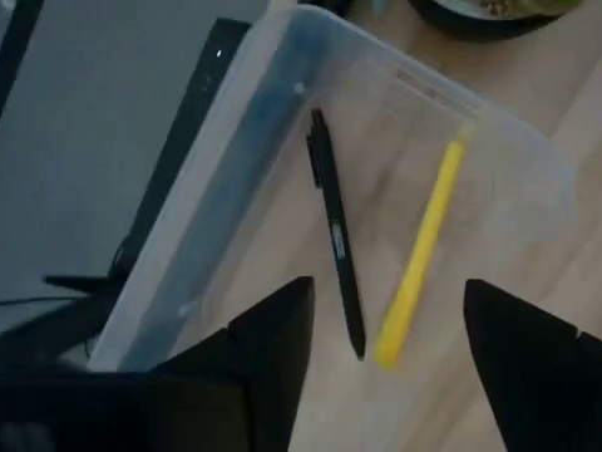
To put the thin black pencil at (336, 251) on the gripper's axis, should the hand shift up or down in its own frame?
down

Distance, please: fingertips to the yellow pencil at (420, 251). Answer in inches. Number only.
4.5

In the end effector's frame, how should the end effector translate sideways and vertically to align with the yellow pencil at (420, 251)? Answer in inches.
right: 0.9; down: 1.3

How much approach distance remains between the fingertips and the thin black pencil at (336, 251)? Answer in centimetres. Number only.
11.8

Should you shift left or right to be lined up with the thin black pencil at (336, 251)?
left

